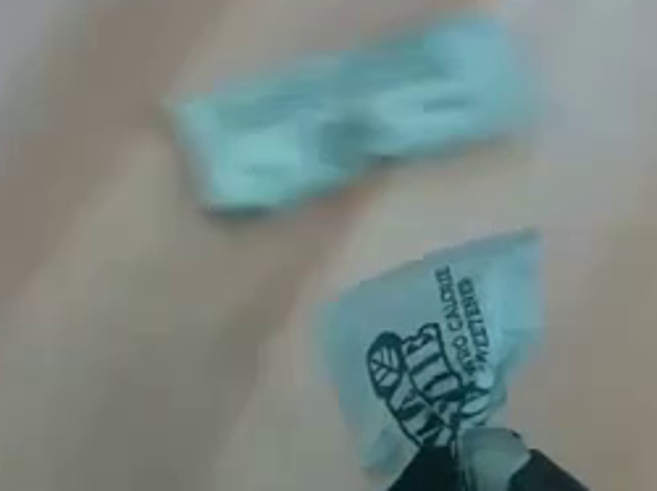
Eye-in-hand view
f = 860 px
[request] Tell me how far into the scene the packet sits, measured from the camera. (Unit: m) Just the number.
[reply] 0.154
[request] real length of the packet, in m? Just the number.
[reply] 0.065
